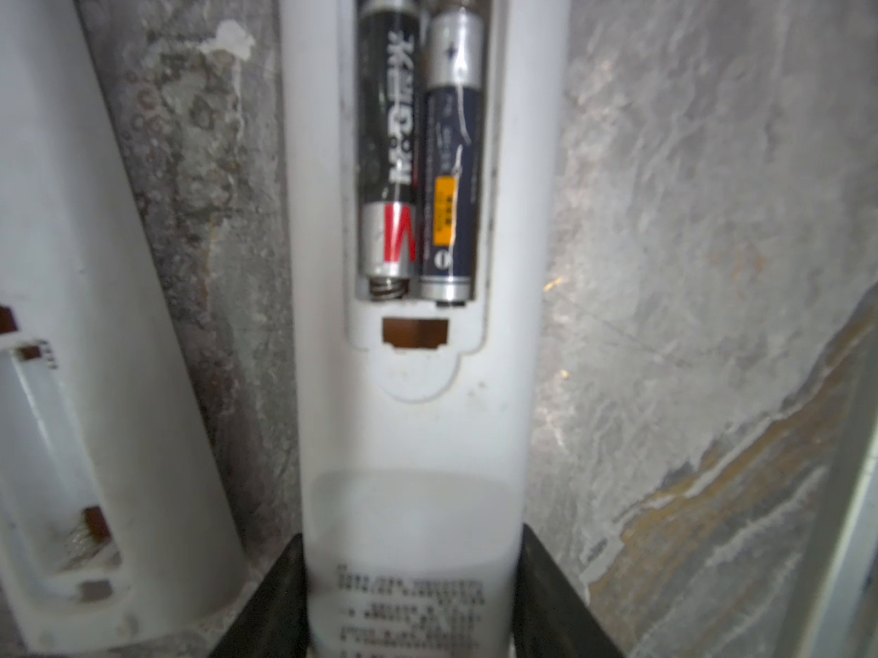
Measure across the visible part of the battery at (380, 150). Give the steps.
True size ≈ 1.0 cm
Opposite edges: (358, 150), (418, 150)
Size in the image = 418 − 358 = 60 px
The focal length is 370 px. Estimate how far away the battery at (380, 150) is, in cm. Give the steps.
Depth = focal length × true size / size in the image = 370 × 1.0 / 60 = 6.2 cm
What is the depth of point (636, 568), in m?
0.096
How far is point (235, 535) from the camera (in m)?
0.093
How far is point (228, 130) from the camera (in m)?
0.079
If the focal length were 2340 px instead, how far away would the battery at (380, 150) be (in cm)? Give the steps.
Depth = focal length × true size / size in the image = 2340 × 1.0 / 60 = 39.0 cm
